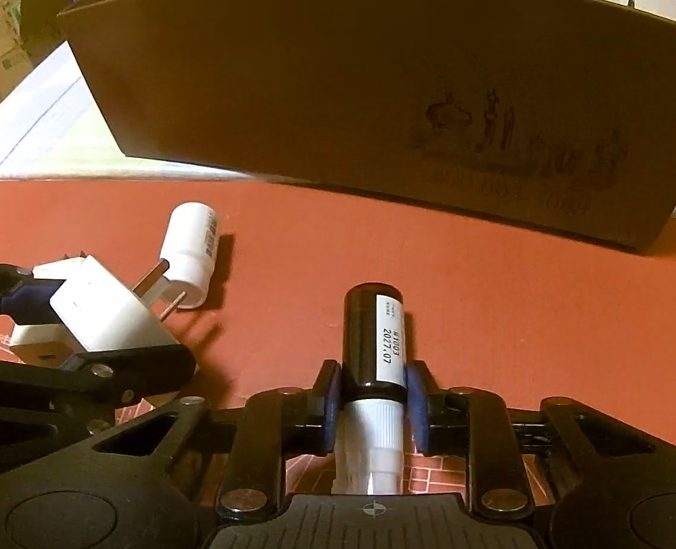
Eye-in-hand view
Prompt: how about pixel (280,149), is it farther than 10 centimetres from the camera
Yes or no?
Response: Yes

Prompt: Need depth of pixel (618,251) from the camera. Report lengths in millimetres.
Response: About 191 millimetres

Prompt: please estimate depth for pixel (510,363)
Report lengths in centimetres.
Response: About 16.9 centimetres

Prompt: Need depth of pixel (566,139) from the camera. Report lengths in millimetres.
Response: About 157 millimetres

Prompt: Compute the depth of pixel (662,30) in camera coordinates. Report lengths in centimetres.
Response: About 10.2 centimetres

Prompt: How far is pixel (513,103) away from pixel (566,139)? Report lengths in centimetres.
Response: About 2.7 centimetres

